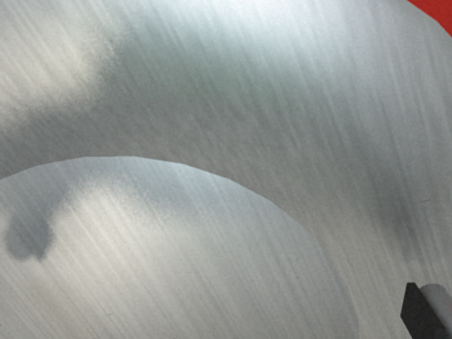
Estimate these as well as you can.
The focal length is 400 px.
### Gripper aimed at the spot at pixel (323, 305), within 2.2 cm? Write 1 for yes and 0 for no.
0

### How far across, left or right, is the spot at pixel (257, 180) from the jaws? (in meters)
0.015 m to the right.

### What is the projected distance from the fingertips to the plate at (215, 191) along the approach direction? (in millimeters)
19 mm.

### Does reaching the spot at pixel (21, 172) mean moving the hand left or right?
Left.

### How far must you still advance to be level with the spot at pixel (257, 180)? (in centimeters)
1.8 cm.

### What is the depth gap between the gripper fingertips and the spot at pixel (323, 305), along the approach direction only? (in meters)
0.018 m.

